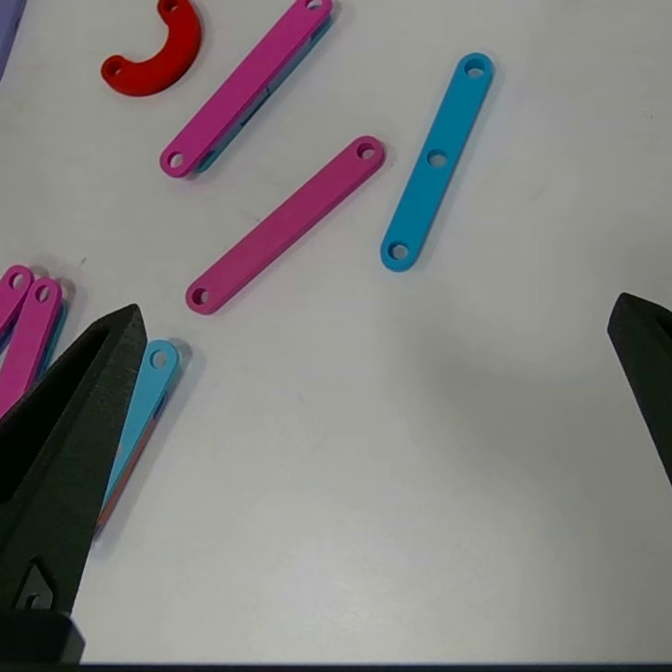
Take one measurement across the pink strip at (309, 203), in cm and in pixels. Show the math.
Real span ≈ 12.8 cm
Edges: (190, 308), (380, 142)
Span in the image = √((380 − 190)² + (308 − 142)²) = 252 px
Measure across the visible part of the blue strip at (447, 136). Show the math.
Real span ≈ 11.8 cm
Edges: (391, 270), (482, 54)
Span in the image = √((482 − 391)² + (270 − 54)²) = 234 px
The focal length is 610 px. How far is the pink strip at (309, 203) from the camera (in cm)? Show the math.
Depth = focal length × real span / span in the image = 610 × 12.8 / 252 = 31.0 cm
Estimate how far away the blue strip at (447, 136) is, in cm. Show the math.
Depth = focal length × real span / span in the image = 610 × 11.8 / 234 = 30.8 cm
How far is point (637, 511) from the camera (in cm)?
25.2
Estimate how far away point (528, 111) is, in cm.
29.9
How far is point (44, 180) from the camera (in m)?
0.361
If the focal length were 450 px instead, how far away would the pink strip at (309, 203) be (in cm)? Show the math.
Depth = focal length × real span / span in the image = 450 × 12.8 / 252 = 22.9 cm
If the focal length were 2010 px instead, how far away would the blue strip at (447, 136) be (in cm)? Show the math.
Depth = focal length × real span / span in the image = 2010 × 11.8 / 234 = 101.4 cm
